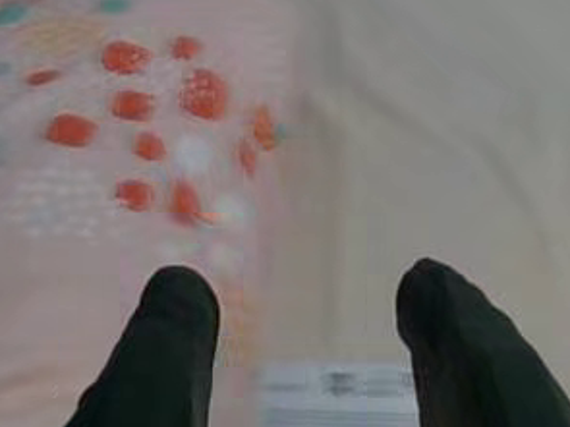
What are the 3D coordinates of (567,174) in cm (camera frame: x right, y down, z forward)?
(21.3, -3.0, 60.3)

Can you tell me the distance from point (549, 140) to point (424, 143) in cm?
10.1

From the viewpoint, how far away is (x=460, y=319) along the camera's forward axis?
0.09 m

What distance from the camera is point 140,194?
42.7 centimetres

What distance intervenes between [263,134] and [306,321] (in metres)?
0.13

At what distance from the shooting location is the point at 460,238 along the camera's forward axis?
0.56m

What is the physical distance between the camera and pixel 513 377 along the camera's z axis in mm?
77

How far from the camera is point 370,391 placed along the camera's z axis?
45.6cm

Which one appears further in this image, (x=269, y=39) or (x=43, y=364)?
(x=269, y=39)

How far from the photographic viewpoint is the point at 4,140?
430mm

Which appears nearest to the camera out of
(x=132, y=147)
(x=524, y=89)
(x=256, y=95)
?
(x=132, y=147)

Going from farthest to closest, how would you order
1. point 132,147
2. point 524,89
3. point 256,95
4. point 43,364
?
point 524,89, point 256,95, point 132,147, point 43,364

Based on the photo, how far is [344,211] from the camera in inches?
22.34

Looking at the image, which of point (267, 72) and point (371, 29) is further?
point (371, 29)

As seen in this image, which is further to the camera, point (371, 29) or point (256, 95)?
point (371, 29)

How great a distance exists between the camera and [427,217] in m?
0.57

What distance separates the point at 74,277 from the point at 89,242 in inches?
1.02

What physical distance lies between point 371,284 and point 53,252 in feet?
0.74

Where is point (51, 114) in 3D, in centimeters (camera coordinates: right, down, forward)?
(-13.6, -5.7, 44.8)

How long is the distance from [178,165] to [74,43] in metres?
0.12

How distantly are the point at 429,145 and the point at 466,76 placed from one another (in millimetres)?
103

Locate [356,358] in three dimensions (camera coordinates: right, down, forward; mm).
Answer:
(42, 87, 479)

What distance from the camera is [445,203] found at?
57.7 cm
